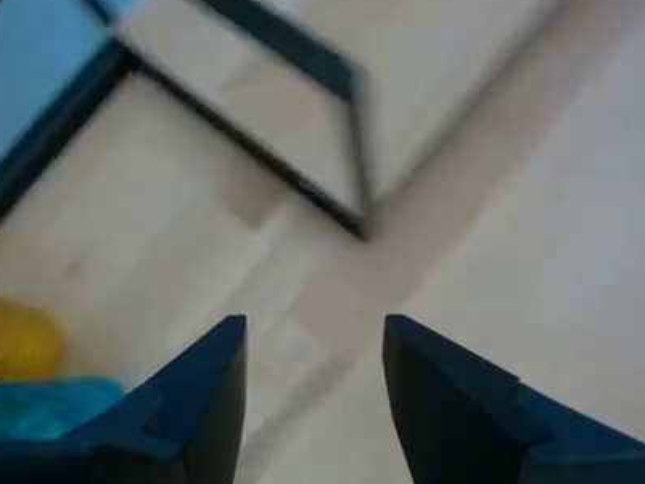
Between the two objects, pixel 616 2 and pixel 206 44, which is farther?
pixel 616 2

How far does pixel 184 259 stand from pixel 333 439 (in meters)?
0.135

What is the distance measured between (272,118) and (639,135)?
0.654 feet

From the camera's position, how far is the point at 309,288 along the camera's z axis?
0.300 metres

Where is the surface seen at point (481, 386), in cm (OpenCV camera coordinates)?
(2.2, 2.0, 7.6)

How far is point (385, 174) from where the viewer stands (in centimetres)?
26.3

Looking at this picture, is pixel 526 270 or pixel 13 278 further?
pixel 13 278

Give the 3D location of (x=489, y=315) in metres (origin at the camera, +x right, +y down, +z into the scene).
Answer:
(0.088, 0.039, 0.288)

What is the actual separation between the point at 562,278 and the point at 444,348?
224 mm

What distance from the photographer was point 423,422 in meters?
0.086

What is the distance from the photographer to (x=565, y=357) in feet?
0.918

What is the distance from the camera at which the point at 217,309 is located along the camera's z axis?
302 millimetres

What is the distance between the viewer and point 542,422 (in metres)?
0.066

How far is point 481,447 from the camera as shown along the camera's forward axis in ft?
0.226

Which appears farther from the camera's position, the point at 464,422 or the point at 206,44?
the point at 206,44

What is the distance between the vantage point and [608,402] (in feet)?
0.898

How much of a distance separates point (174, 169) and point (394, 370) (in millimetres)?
259
